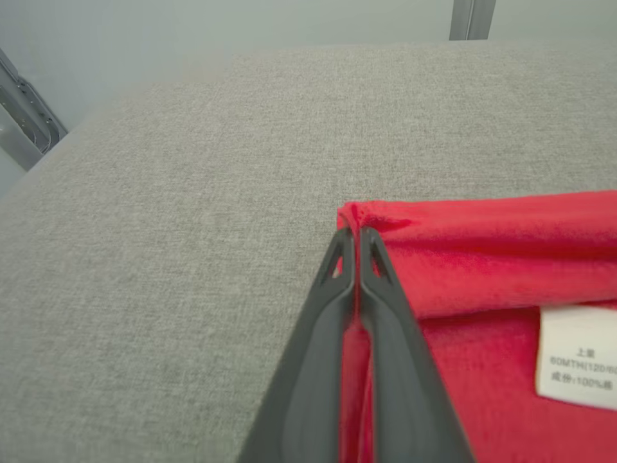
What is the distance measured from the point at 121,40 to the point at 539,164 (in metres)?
0.811

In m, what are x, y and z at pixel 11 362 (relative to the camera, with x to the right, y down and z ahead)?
(-0.125, 0.055, 0.143)

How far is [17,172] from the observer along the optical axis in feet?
2.007

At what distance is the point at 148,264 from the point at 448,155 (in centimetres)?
16.5

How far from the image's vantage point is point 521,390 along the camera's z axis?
96 mm

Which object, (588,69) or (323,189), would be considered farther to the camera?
(588,69)

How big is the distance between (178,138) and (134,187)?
4.9 centimetres

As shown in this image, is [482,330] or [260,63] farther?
[260,63]

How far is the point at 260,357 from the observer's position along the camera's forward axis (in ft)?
0.400

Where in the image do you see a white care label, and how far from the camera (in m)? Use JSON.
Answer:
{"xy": [581, 356], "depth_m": 0.091}

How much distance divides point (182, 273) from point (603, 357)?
166 mm

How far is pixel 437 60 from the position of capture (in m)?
0.252

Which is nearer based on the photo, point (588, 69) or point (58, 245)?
point (58, 245)

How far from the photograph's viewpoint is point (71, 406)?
0.413 feet

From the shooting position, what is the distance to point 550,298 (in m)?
0.103

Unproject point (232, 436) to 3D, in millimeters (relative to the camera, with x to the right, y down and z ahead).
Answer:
(-25, 68, 109)

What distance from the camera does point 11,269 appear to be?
0.592 ft

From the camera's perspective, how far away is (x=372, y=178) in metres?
0.167

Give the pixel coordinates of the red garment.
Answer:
(578, 257)
